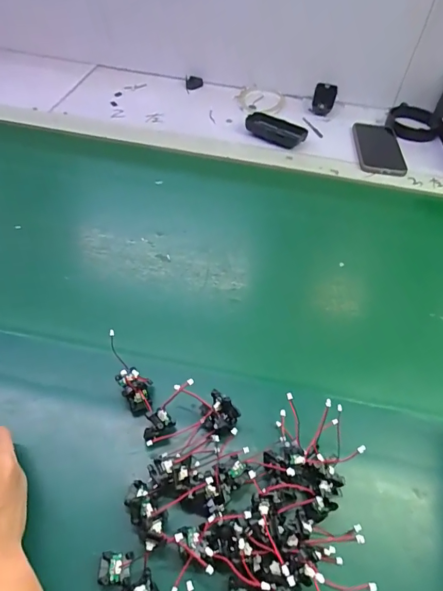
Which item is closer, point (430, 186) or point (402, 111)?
point (430, 186)

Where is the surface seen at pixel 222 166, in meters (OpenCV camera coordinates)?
(0.001, -0.200, 0.639)

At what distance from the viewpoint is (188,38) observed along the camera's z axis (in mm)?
762

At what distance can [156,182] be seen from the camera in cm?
64.0

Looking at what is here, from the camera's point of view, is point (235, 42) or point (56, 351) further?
point (235, 42)

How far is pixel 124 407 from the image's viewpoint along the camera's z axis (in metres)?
0.390

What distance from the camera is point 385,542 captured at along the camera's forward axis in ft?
1.102

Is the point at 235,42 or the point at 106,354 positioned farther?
the point at 235,42

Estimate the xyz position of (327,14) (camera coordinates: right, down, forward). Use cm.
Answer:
(23.2, -61.2, 89.4)

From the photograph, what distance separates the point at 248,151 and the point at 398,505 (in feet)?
1.871

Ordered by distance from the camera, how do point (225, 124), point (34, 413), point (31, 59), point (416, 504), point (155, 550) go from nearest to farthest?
point (155, 550) < point (416, 504) < point (34, 413) < point (225, 124) < point (31, 59)

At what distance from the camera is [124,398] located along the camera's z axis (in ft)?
1.277

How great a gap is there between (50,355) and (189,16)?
1.956 feet

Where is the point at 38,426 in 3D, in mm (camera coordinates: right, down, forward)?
(-171, 123, 385)

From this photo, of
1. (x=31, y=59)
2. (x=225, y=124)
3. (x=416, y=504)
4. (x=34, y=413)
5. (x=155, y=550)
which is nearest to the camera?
(x=155, y=550)

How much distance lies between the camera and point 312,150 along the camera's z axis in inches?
28.89

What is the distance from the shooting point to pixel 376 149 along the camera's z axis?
74.4 cm

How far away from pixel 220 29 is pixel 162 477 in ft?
2.573

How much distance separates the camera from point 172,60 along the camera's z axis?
2.719ft

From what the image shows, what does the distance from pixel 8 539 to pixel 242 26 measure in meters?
0.879

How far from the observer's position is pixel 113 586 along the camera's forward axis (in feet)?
0.984

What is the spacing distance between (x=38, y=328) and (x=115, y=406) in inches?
5.30

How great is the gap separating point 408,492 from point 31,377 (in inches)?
14.44
